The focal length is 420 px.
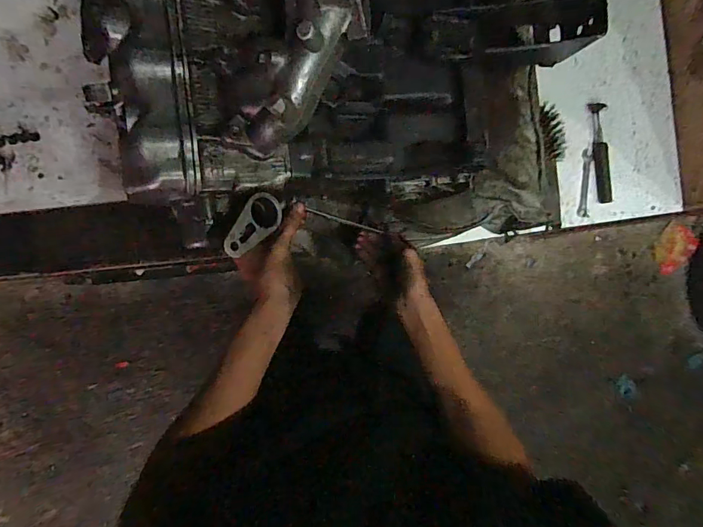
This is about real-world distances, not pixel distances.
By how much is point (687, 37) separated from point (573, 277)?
0.823 meters

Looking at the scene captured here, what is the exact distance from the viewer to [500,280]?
54.24 inches

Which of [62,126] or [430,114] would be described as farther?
[62,126]

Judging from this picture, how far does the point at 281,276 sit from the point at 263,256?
3.0cm

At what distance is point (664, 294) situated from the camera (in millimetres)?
1395

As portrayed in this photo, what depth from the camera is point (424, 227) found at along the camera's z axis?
659 millimetres

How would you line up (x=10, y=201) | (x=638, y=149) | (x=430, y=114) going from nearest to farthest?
(x=430, y=114) → (x=10, y=201) → (x=638, y=149)

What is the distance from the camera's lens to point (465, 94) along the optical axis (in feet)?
1.546

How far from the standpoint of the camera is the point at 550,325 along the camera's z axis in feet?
4.598

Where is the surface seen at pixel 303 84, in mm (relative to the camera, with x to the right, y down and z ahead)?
(-42, -155, 366)

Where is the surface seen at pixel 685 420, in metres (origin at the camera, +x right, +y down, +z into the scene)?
(1.056, 0.498, 1.332)

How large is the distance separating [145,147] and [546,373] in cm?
142.2

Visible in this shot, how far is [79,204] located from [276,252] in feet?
1.223

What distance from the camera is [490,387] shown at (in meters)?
1.406

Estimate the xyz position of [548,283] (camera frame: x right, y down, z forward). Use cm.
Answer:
(65.1, 6.6, 139.2)

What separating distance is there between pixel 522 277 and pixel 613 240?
365 mm

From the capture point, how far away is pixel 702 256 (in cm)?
141.5

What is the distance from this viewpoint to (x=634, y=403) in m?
1.368

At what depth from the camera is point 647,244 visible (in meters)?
1.431

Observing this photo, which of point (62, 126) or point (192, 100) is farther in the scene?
point (62, 126)

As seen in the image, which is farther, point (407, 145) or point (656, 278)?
point (656, 278)

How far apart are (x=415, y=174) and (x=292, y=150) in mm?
153

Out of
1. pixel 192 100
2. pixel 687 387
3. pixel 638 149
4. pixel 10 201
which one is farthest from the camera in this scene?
pixel 687 387
